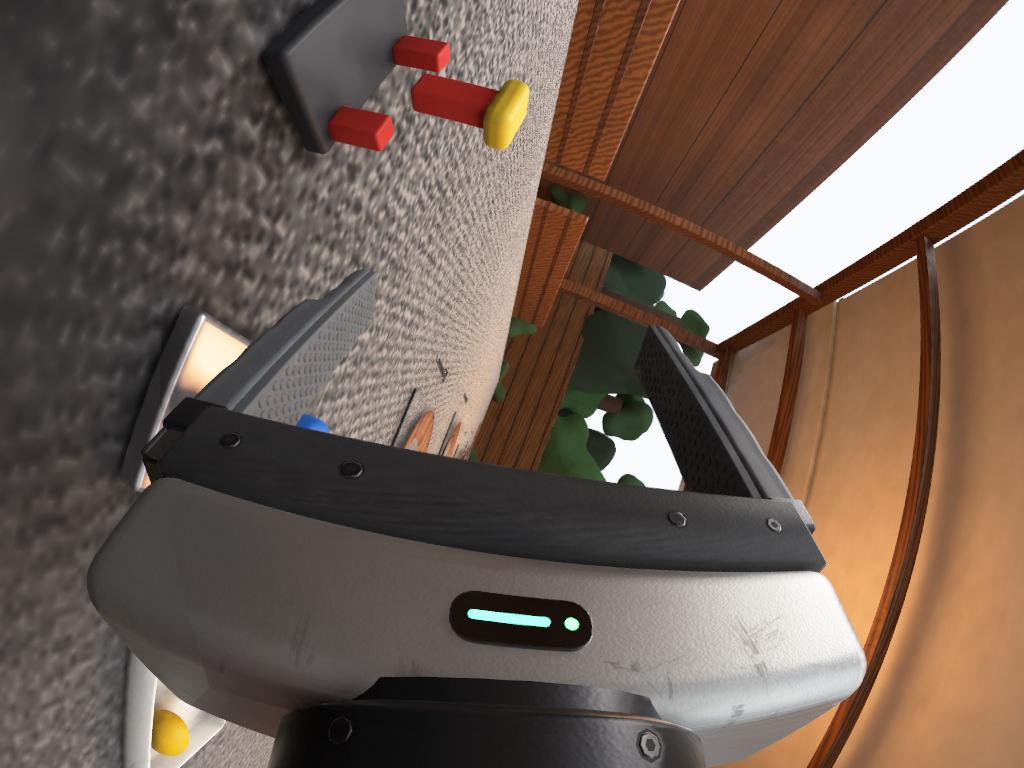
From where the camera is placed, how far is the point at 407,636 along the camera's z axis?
0.05 m

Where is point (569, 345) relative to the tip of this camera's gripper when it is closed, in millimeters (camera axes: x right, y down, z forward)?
(1037, -664, 7802)

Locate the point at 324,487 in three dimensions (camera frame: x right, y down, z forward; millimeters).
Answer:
(-30, 17, 66)

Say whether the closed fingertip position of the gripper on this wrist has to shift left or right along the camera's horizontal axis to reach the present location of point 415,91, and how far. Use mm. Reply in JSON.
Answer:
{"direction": "left", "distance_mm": 50}

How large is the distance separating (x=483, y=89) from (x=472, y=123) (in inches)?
0.78

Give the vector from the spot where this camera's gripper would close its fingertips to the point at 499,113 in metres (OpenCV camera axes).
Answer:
(-0.005, -0.101, -0.017)

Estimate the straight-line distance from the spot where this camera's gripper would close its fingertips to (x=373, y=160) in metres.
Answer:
0.19

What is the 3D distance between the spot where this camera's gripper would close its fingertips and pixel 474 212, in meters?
0.53

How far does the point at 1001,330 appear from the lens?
1.56 metres

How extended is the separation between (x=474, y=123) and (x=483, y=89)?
0.02m

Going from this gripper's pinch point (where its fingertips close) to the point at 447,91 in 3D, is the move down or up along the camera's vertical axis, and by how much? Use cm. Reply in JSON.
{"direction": "up", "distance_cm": 12.1}

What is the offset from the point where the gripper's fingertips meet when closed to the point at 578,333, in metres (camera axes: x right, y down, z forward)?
(1.212, -0.890, 7.860)

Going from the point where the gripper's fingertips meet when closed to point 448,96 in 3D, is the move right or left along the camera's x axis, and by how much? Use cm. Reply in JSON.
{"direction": "left", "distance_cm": 3.2}

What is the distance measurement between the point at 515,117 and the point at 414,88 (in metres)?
0.06

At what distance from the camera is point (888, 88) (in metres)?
2.62

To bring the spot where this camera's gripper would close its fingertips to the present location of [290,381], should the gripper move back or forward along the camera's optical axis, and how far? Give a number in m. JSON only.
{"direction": "back", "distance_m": 0.088}

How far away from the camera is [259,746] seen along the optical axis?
435 millimetres

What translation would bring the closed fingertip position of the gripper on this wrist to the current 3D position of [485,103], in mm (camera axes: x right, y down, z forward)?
(-13, -112, -10)

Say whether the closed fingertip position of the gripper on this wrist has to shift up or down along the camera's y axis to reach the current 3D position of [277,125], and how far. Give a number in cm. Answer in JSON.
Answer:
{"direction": "up", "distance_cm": 10.0}

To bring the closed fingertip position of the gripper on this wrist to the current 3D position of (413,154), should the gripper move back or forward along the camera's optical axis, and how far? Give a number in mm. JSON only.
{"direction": "forward", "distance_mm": 150}
